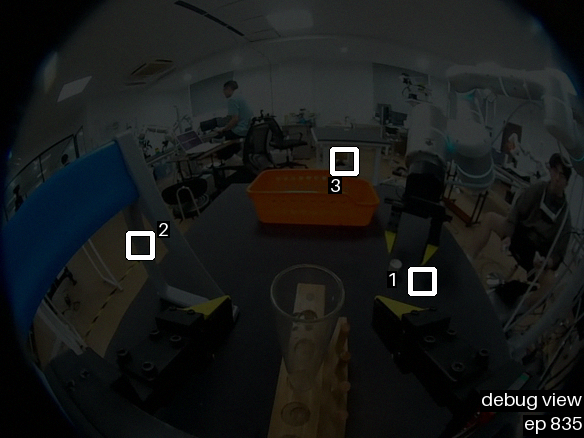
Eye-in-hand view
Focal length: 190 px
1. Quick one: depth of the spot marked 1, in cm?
From the lens, the spot marked 1 is about 29.0 cm away.
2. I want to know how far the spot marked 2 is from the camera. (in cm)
The estimated depth of the spot marked 2 from the camera is 19.9 cm.
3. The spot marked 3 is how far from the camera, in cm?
In camera coordinates, the spot marked 3 has a depth of 276.2 cm.
